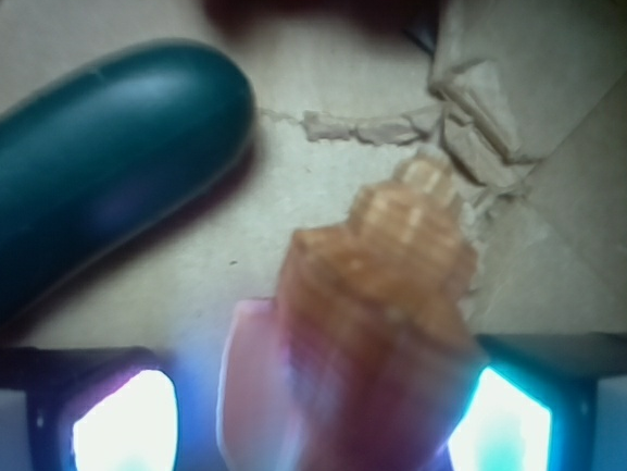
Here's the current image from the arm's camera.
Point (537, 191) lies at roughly 67 millimetres from the camera.
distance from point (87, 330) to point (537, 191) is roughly 87 millimetres
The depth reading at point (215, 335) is 63 millimetres.
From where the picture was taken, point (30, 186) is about 50 millimetres away.
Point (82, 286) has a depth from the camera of 63 millimetres.
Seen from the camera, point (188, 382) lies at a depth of 63 millimetres.
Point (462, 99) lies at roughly 68 millimetres from the camera.
